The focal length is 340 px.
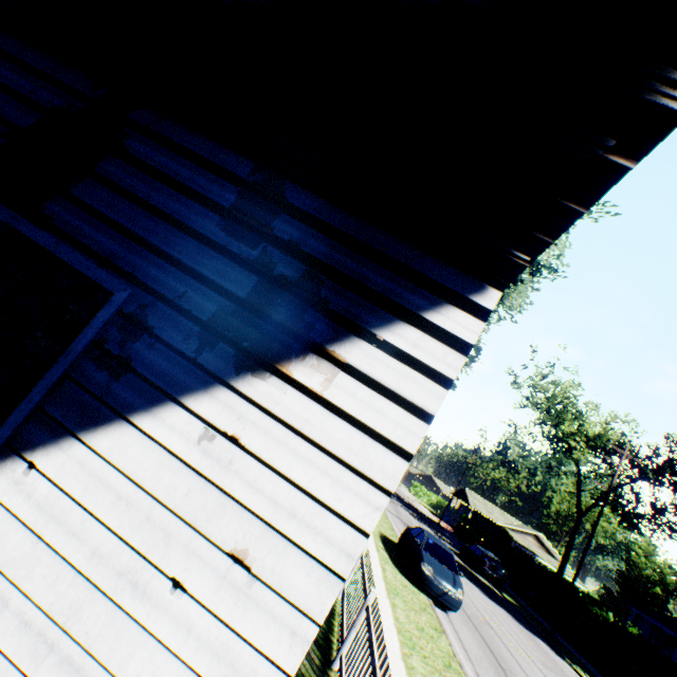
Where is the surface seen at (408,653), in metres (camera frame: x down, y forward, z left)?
(6.78, 7.30, -1.52)

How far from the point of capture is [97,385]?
6.56 feet

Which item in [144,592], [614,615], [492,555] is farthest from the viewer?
[614,615]

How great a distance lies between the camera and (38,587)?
1.72 meters

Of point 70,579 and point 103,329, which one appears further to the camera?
point 103,329

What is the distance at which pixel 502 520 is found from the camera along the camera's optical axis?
53844 mm

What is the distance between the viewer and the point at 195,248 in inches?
88.0

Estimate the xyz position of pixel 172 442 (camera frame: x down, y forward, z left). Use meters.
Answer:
(0.58, 1.90, 0.93)

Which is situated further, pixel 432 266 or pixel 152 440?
pixel 432 266

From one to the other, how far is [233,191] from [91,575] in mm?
2374

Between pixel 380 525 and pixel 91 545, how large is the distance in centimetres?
1977

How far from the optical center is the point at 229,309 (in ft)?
6.92

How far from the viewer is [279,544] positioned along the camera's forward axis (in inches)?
68.8

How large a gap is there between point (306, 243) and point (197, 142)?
3.88 ft

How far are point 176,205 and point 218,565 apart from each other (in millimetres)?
2216

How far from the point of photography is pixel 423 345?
2.01 meters

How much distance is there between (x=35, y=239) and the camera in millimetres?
2271

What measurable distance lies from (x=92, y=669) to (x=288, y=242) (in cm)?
245

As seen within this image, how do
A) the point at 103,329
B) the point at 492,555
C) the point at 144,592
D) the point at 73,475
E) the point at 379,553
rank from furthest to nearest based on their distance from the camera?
1. the point at 492,555
2. the point at 379,553
3. the point at 103,329
4. the point at 73,475
5. the point at 144,592

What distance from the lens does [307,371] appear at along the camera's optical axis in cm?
199

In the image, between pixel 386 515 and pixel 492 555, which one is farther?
pixel 492 555

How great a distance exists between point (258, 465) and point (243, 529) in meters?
0.32

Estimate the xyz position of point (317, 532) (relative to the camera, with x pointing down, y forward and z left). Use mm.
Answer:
(1007, 1757, 107)
